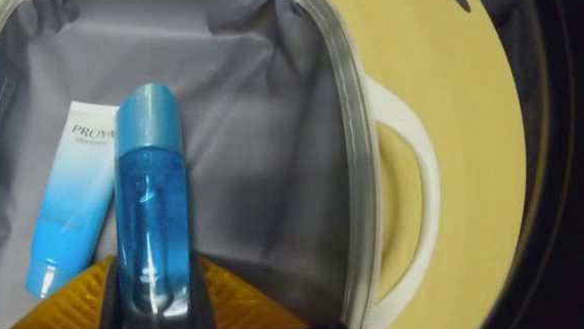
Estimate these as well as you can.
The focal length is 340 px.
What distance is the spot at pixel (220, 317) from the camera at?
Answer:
approx. 4.4 inches
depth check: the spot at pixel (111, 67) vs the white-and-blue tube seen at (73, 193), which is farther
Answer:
the spot at pixel (111, 67)
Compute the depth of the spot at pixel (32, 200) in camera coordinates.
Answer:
approx. 5.8 inches
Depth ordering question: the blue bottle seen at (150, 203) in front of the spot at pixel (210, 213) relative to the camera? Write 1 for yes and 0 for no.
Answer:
1
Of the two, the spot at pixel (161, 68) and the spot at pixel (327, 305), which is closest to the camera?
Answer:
the spot at pixel (327, 305)
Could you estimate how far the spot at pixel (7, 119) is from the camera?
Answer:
approx. 5.5 inches
